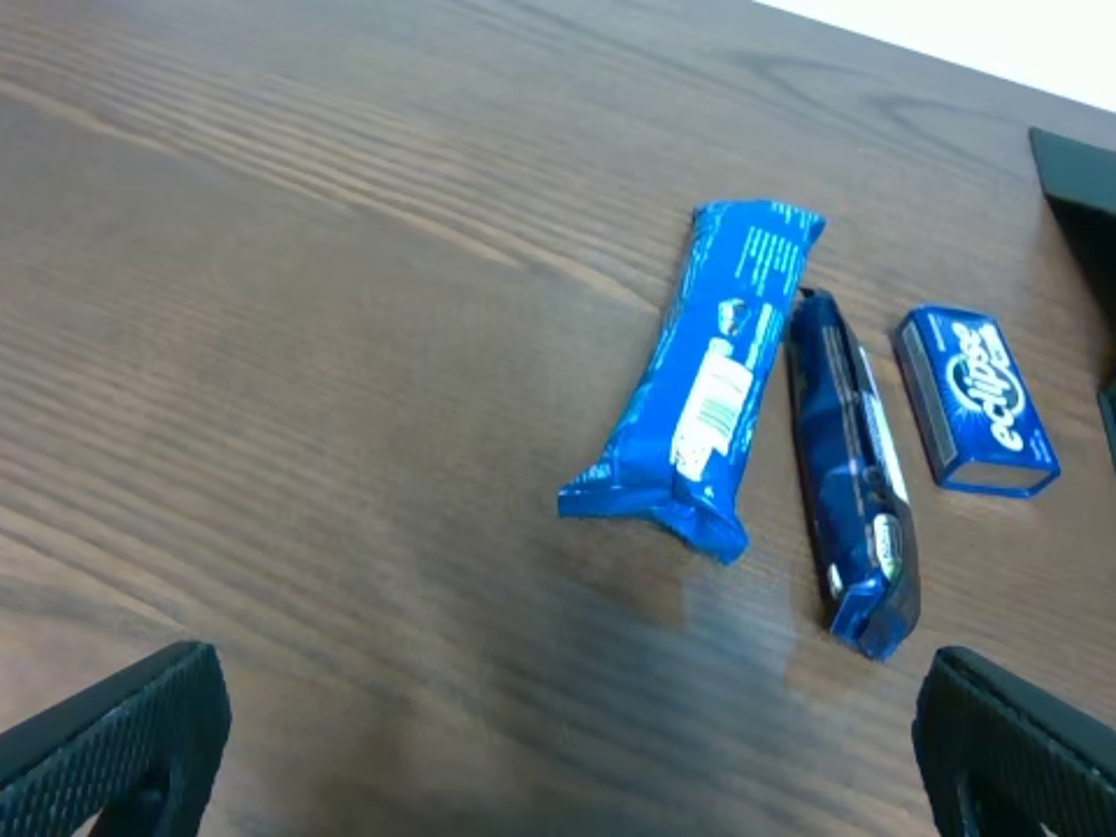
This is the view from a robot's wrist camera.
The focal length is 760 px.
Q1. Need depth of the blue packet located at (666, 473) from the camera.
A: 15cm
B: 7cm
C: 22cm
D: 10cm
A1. C

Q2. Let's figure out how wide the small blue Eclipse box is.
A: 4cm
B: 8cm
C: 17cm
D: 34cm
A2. A

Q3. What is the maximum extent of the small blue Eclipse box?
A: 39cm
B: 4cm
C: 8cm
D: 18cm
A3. C

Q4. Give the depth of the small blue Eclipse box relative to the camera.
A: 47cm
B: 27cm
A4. B

